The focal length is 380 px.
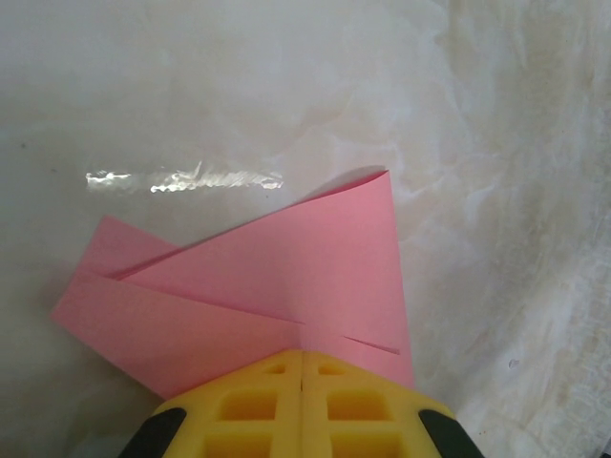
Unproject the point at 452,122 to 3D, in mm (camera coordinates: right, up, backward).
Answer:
(50, 35, -121)

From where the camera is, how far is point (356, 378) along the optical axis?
75 millimetres

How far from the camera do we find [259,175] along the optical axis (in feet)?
0.257

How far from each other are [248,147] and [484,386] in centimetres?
16.4

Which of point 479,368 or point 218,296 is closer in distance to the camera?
point 218,296

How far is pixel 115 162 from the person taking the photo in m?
0.061

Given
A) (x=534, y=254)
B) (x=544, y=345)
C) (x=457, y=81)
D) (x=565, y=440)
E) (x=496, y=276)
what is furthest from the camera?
(x=565, y=440)

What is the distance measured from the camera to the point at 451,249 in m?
0.133

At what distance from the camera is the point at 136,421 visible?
71 mm

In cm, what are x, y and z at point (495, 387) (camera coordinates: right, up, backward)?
(9.7, -7.7, -18.3)

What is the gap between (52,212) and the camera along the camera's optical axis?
57 mm

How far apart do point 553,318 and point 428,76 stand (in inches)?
7.44

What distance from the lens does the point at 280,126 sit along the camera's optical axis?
80 millimetres

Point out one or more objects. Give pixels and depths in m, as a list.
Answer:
- paper (287, 277): 0.087 m

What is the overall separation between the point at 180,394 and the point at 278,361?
23mm

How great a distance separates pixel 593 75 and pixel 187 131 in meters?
0.228

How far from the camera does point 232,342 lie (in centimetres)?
7.9
